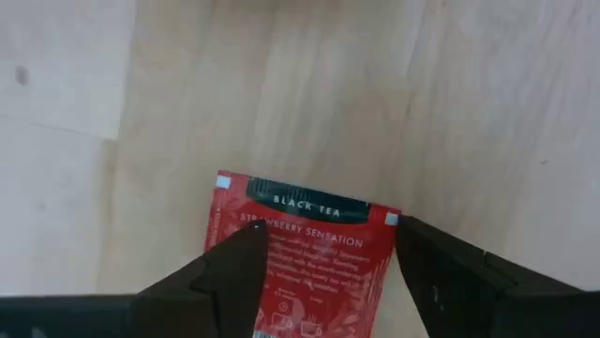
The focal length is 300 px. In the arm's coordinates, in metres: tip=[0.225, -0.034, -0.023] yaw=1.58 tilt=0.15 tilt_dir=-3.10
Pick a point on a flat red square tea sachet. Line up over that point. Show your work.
Flat red square tea sachet: at (300, 253)
Spot straight below the gripper: (330, 225)
Offset right in the image: about -0.010 m
Offset up in the image: about -0.006 m
Image right, in the arm's axes = (cos(yaw), sin(yaw)) = (cos(1.58), sin(1.58)) = (-0.009, 1.000)
Image up, in the arm's axes = (-sin(yaw), cos(yaw)) = (-1.000, -0.009)
Move = offset right * image right + offset up * image up = -0.010 * (-0.009, 1.000) + (-0.006) * (-1.000, -0.009) = (0.006, -0.010) m
Target = tip + move = (0.225, -0.034) + (0.006, -0.010) = (0.231, -0.044) m
Length of the move = sqrt(0.006^2 + (-0.010)^2) = 0.012 m
Already lined up (within 0.02 m)? 0.012 < 0.02, so yes
